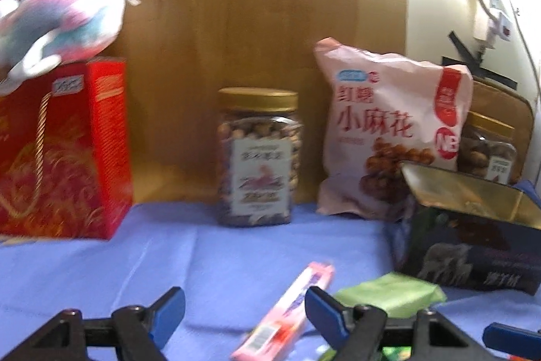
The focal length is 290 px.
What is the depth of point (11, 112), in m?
0.210
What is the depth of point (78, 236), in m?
0.291
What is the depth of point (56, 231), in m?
0.283
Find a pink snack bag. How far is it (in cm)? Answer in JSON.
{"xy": [269, 343], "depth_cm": 15.9}
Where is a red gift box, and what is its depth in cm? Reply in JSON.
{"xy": [49, 152], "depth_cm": 23.9}
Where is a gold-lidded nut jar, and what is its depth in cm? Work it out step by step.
Position in the image: (260, 128)
Endpoints: (218, 156), (298, 158)
Apparent size = sqrt((298 - 218)^2 + (158 - 156)^2) = 80 px
True size ≈ 8.8 cm
Distance from the camera = focal length * true size / apparent size = 290 * 8.8 / 80 = 31.9 cm
